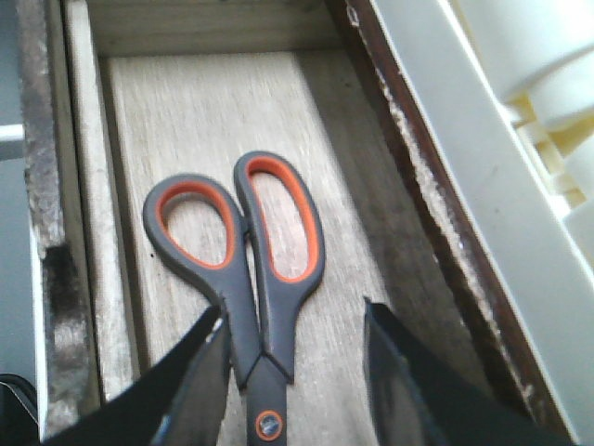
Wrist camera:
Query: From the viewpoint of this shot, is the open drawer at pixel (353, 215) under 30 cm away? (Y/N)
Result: Y
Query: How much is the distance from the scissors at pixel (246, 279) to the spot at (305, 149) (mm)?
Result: 85 mm
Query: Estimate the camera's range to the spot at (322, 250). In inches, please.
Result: 8.2 in
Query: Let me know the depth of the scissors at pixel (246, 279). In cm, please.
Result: 19.3 cm
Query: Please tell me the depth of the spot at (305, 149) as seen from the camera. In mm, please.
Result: 244 mm
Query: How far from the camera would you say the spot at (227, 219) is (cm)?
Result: 20.6 cm
